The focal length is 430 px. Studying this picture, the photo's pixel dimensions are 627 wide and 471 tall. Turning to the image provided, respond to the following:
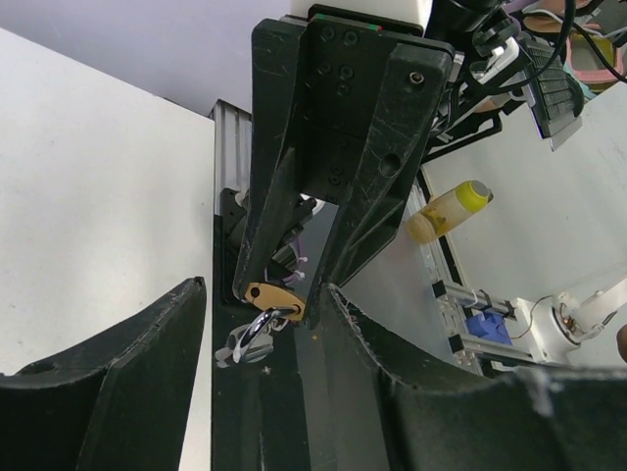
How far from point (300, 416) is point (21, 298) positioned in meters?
0.356

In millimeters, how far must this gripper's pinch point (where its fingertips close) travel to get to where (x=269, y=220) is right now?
59

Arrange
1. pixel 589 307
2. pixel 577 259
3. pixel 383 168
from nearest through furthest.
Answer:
1. pixel 383 168
2. pixel 589 307
3. pixel 577 259

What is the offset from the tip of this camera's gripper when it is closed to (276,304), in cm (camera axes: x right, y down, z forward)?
(0.2, 1.3, 4.8)

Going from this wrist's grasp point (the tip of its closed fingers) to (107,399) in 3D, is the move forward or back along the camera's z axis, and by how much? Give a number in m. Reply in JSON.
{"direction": "back", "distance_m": 0.084}

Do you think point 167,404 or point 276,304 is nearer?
point 167,404

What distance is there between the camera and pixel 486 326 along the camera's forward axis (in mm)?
954

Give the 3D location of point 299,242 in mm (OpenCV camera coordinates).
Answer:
(-25, 13, 724)

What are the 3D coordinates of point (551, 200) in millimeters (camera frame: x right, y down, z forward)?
(1256, -184, 2363)

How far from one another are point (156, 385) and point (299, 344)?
532 millimetres

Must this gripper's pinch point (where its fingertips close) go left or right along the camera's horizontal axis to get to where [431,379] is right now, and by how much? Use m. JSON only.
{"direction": "right", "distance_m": 0.038}

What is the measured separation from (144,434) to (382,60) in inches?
6.24

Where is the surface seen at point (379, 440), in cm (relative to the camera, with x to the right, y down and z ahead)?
(0.9, 2.9, 6.1)

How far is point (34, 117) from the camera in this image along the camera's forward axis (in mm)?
521

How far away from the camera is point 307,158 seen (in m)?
0.225

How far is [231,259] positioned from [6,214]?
281 mm

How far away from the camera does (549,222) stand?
2340 millimetres

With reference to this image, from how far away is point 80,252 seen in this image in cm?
47.0

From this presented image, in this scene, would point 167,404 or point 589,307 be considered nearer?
point 167,404

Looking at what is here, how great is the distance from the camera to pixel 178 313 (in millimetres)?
109

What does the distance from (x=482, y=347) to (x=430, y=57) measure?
2.744ft

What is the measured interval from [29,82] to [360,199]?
57.3 cm

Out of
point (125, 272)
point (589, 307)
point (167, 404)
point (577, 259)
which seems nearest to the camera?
point (167, 404)

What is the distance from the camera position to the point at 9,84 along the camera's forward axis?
20.48 inches

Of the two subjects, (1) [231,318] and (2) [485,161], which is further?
(2) [485,161]

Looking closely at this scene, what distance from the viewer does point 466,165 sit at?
286.6 centimetres

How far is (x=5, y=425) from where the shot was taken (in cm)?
4.4
